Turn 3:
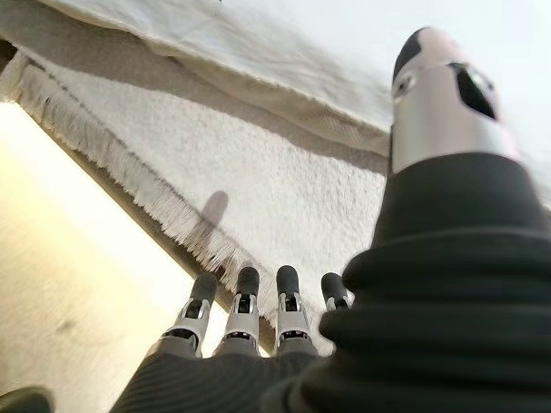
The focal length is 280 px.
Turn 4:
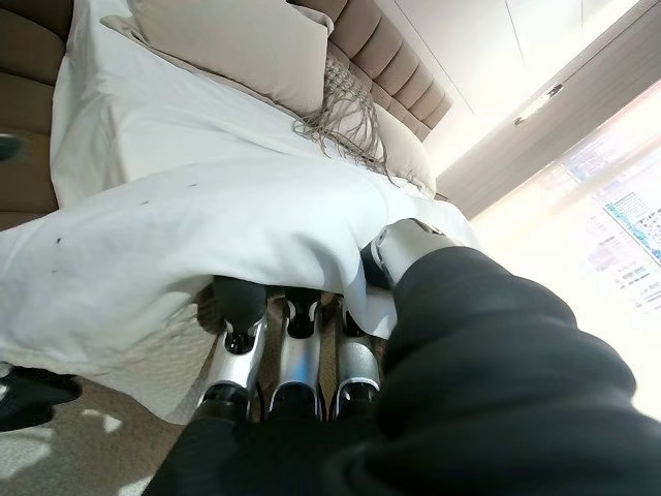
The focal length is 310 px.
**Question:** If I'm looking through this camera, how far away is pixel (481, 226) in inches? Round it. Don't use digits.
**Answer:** One hundred three inches

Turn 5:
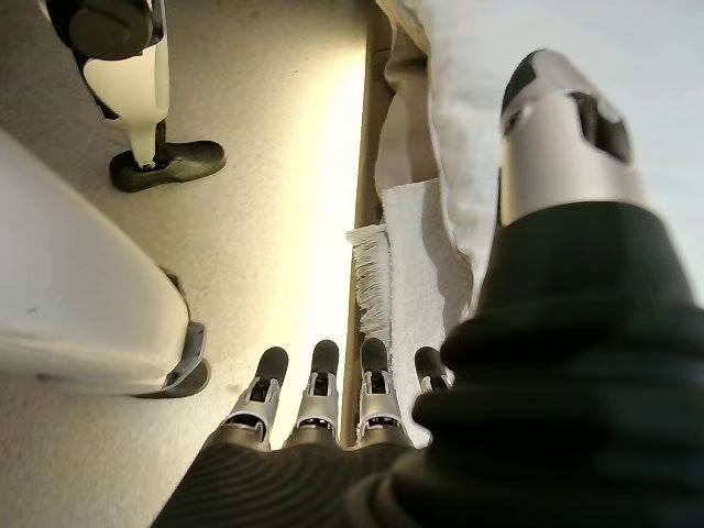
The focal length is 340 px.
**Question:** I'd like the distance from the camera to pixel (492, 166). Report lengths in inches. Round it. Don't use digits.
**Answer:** Ten inches

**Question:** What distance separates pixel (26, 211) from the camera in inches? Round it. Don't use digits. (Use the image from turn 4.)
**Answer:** Nineteen inches

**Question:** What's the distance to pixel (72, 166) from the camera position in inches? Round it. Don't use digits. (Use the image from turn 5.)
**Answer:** Twenty-two inches

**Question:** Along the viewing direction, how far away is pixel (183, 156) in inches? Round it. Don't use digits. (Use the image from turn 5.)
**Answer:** Twenty-two inches

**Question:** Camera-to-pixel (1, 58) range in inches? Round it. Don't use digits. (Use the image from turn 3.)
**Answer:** Nine inches

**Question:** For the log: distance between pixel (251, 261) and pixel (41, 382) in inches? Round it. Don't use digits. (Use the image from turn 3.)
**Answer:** Fourteen inches

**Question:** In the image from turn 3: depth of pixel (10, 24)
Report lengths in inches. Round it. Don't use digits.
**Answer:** Eight inches

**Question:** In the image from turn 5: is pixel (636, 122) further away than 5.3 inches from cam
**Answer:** Yes

